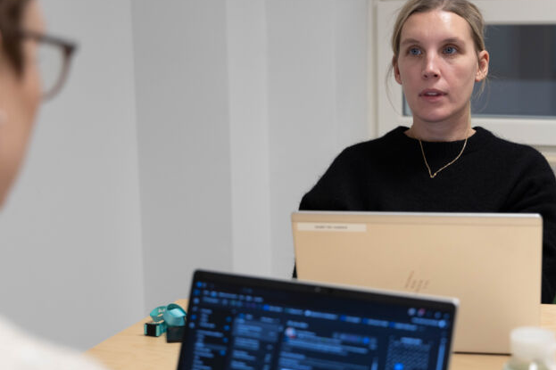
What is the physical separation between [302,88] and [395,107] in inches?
16.3

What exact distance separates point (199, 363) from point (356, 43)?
2.26 m

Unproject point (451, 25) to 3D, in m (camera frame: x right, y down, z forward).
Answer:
(0.42, -0.39, 2.01)

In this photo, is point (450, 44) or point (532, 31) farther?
point (532, 31)

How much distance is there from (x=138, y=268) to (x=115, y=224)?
246 millimetres

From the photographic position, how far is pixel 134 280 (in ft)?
10.5

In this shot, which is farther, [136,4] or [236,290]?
[136,4]

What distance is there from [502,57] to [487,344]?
1974mm

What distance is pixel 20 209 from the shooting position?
2.56 meters

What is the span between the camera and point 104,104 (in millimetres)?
2944

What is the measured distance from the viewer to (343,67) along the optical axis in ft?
10.1

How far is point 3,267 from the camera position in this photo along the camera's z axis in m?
2.50

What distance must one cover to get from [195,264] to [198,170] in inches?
14.0

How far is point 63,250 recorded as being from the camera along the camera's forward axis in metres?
2.78

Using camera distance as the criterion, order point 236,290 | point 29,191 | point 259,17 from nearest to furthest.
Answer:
point 236,290
point 29,191
point 259,17

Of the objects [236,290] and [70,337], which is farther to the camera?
[70,337]

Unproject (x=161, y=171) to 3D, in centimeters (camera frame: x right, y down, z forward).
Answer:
(-44, -5, 311)

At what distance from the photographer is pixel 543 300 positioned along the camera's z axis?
189 centimetres

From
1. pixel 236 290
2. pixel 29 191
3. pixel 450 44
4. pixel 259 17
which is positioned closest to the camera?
pixel 236 290

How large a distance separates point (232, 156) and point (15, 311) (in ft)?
3.05

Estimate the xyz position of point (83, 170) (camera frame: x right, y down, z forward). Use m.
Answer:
(-0.67, -0.05, 2.85)

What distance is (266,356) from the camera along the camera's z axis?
3.38 feet

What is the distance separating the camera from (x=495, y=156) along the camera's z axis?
207cm
